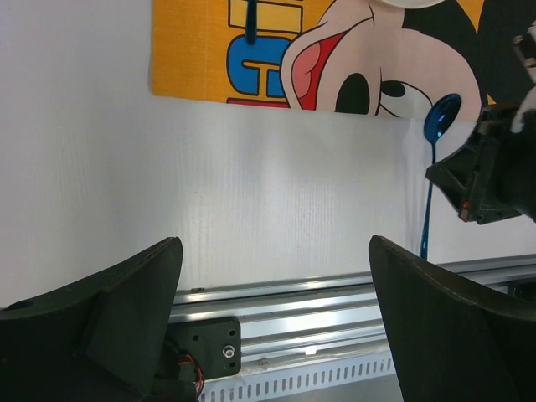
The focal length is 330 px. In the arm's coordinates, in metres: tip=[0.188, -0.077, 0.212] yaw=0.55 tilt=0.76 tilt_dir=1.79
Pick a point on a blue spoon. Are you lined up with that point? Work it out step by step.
Blue spoon: at (441, 115)
Going straight down, the gripper lands at: (219, 190)
Offset right in the picture ≈ 0.250 m
Offset up in the picture ≈ 0.078 m
Picture right, in the arm's axes = (cos(yaw), sin(yaw)) = (cos(0.55), sin(0.55)) = (0.853, 0.523)
Picture up, in the arm's axes = (-sin(yaw), cos(yaw)) = (-0.523, 0.853)
Move = offset right × picture right + offset up × picture up = 0.250 × (0.853, 0.523) + 0.078 × (-0.523, 0.853) = (0.172, 0.197) m
Target = tip + move = (0.188, -0.077) + (0.172, 0.197) = (0.360, 0.120) m
Length of the move = √(0.172² + 0.197²) = 0.262 m
Lined up (within 0.02 m)? 0.262 ≥ 0.02, so no
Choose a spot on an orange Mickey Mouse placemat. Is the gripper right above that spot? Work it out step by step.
Orange Mickey Mouse placemat: at (347, 56)
Going straight down, the gripper lands at: (219, 190)
Offset right in the picture ≈ 0.138 m
Offset up in the picture ≈ 0.137 m
Picture right, in the arm's axes = (cos(yaw), sin(yaw)) = (cos(0.55), sin(0.55)) = (0.853, 0.523)
Picture up, in the arm's axes = (-sin(yaw), cos(yaw)) = (-0.523, 0.853)
Move = offset right × picture right + offset up × picture up = 0.138 × (0.853, 0.523) + 0.137 × (-0.523, 0.853) = (0.046, 0.189) m
Target = tip + move = (0.188, -0.077) + (0.046, 0.189) = (0.234, 0.112) m
Length of the move = √(0.046² + 0.189²) = 0.195 m
Lined up (within 0.02 m)? 0.195 ≥ 0.02, so no
